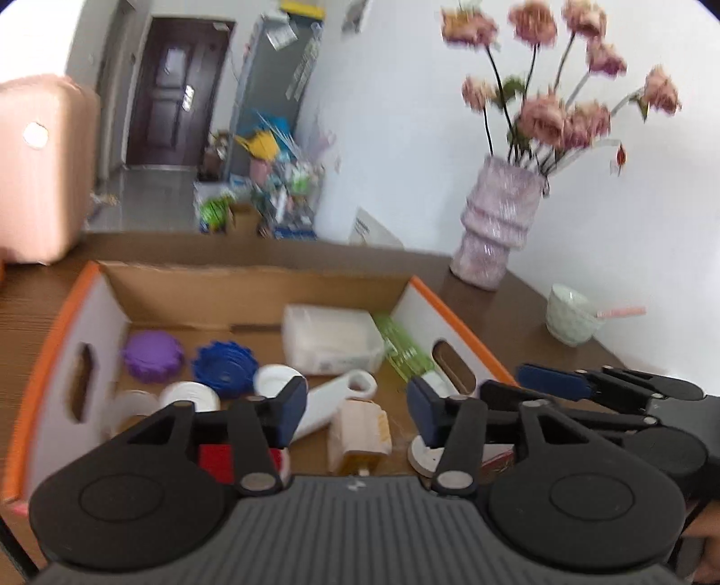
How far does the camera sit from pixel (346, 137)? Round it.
Roughly 170 cm.
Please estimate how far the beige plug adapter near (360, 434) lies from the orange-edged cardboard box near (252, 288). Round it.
Roughly 17 cm.
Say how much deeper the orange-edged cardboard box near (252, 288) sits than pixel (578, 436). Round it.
Roughly 23 cm.
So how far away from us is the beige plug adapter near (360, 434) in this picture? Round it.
Roughly 20 cm.
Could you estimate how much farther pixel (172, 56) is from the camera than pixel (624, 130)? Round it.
Roughly 242 cm.
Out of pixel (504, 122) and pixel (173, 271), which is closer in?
Pixel (173, 271).
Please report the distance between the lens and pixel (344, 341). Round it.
Roughly 29 cm.
